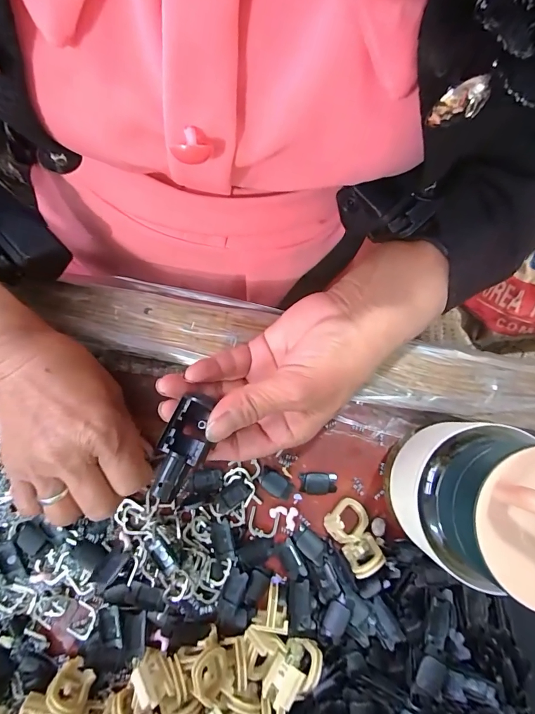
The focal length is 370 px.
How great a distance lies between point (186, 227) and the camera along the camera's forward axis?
24.6 centimetres

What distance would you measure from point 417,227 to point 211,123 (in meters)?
0.135

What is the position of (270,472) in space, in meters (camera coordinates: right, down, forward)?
(0.002, 0.077, 0.249)

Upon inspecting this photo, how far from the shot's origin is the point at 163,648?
0.228 m

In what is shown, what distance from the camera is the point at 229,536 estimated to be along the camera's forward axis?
0.772 ft

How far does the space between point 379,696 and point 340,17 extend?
29.4cm

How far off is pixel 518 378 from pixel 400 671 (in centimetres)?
18.5

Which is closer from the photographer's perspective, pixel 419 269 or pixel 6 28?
pixel 6 28

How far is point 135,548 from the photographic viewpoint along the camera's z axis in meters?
0.239

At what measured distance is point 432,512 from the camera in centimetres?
17.6

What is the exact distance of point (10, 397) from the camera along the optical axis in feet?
0.654

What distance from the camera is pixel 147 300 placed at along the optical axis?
0.255 meters

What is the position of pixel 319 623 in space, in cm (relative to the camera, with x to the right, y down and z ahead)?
(3.1, 15.8, 22.3)

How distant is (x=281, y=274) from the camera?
28.3 cm

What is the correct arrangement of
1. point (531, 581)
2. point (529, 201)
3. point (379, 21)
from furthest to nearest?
1. point (529, 201)
2. point (531, 581)
3. point (379, 21)

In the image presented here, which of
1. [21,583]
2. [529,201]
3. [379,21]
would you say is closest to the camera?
[379,21]

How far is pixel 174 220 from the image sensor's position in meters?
0.242

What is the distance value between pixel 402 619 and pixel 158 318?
236 millimetres

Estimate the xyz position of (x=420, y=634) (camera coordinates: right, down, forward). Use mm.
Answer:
(85, 154, 208)

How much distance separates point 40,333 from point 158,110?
143 mm

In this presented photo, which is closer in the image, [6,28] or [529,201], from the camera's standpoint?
[6,28]

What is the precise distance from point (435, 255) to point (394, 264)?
0.069 feet
